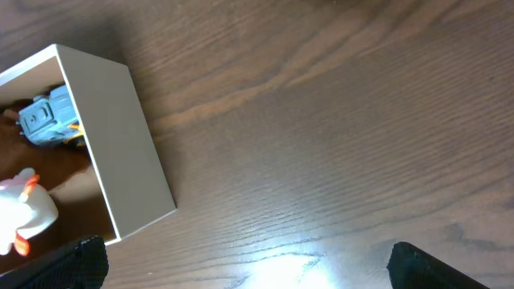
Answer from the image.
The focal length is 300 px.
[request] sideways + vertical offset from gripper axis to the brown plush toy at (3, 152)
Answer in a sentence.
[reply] To center the brown plush toy at (3, 152) on the tool axis, the gripper moves 0.260 meters to the left and 0.062 meters down.
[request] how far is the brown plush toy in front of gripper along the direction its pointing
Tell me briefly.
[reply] About 0.216 meters.
